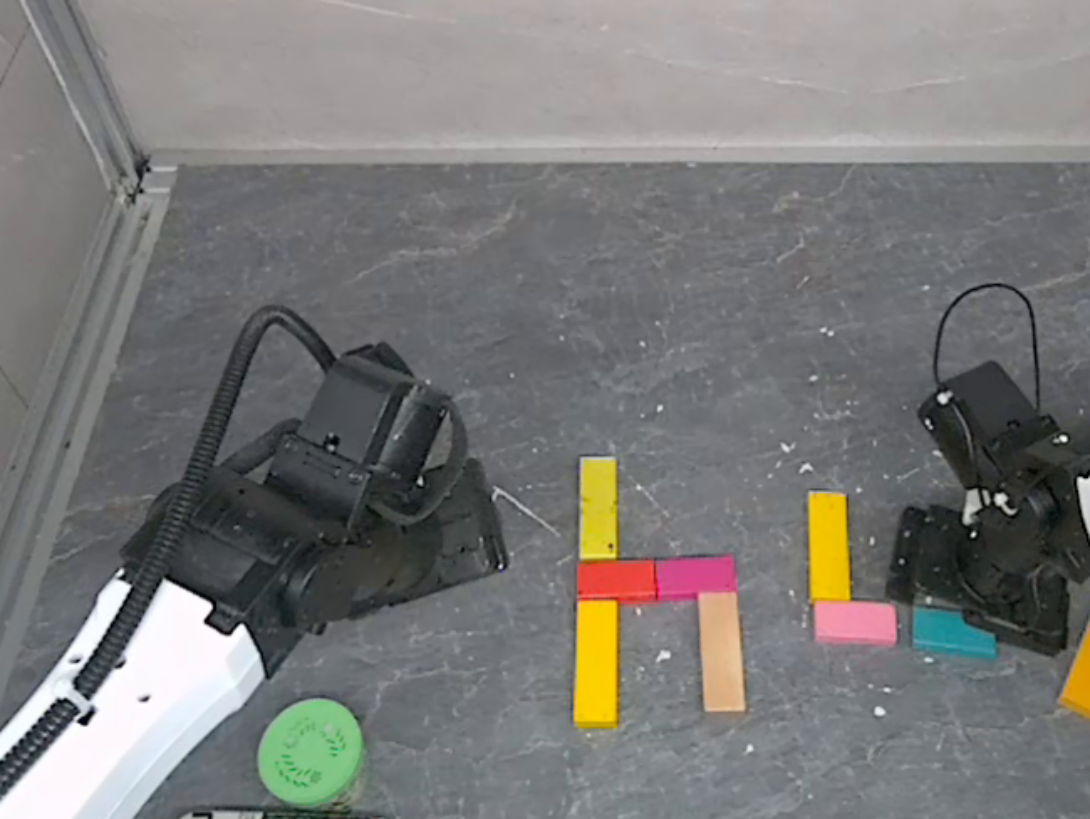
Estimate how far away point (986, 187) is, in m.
1.213
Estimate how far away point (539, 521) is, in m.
0.977
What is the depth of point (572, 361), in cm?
108.0
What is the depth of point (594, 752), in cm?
86.2
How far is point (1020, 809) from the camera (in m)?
0.838
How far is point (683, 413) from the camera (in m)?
1.047
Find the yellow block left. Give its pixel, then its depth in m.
(597, 477), 0.993 m
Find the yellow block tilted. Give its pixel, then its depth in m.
(827, 509), 0.974 m
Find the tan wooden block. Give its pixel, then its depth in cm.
(720, 662), 88.8 cm
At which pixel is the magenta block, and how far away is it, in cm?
(678, 579), 94.6 cm
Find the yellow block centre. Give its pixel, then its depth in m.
(597, 621), 0.907 m
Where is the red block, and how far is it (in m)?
(597, 579), 0.953 m
